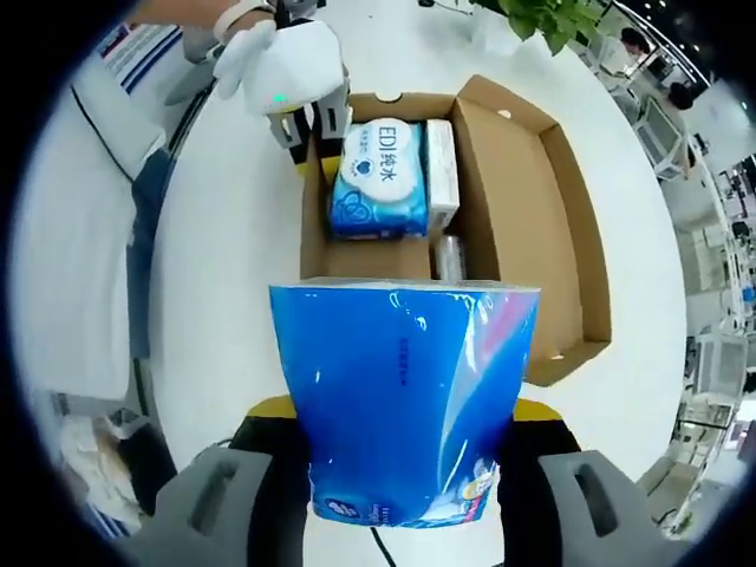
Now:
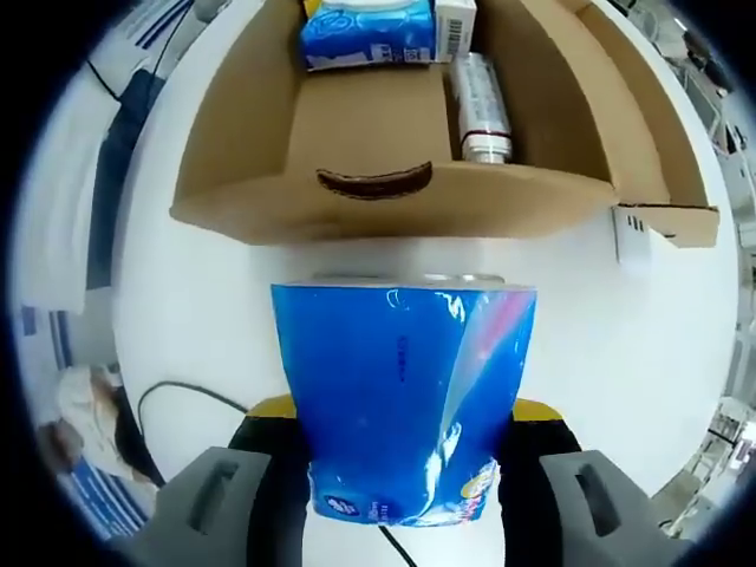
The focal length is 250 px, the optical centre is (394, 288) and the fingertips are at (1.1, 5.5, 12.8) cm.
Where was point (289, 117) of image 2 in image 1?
[320, 269]
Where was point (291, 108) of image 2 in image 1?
[321, 263]
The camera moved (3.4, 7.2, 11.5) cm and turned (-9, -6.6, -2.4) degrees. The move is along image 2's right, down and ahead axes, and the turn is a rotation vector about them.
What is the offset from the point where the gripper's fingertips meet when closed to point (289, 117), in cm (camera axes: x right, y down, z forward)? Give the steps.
Match in image 1: (320, 269)
Lens distortion: too large to triangulate
Estimated depth ≈ 13.7 cm
Right of the camera ≈ -7.5 cm
Down from the camera ≈ -12.3 cm
From the fingertips = (right, down, depth) - fingertips = (-7.5, -12.3, 13.7) - (1.1, 5.5, 12.8) = (-8.6, -17.8, 0.9) cm
Is that point where the fingertips would close? no
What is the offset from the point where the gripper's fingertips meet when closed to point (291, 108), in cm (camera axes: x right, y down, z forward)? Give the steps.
Match in image 1: (321, 263)
Lens distortion: too large to triangulate
Estimated depth ≈ 13.5 cm
Right of the camera ≈ -7.5 cm
Down from the camera ≈ -13.2 cm
From the fingertips = (right, down, depth) - fingertips = (-7.5, -13.2, 13.5) - (1.1, 5.5, 12.8) = (-8.6, -18.7, 0.7) cm
Is that point where the fingertips would close? no
